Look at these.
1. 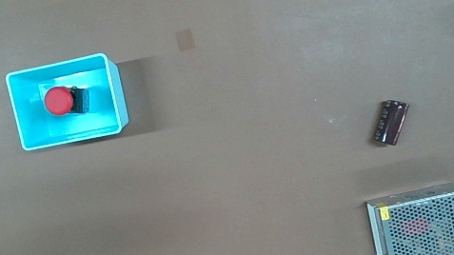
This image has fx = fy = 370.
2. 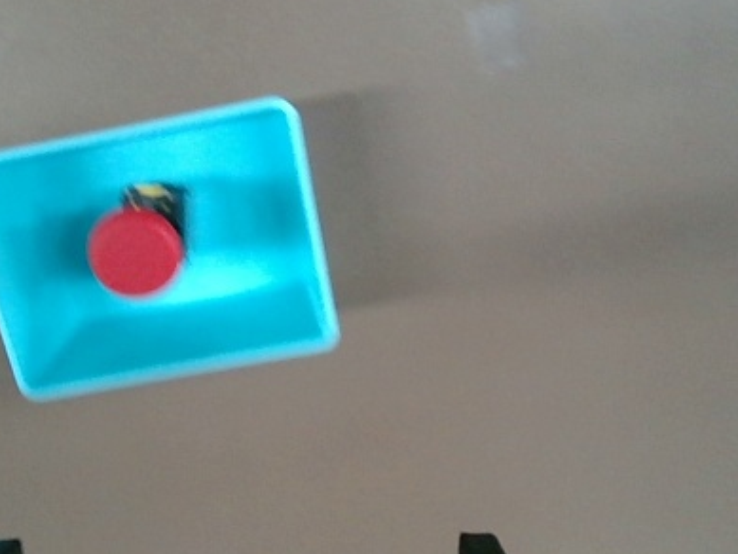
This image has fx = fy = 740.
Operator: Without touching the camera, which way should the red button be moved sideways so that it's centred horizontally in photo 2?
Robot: Right
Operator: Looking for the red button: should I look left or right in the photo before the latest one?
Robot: Left
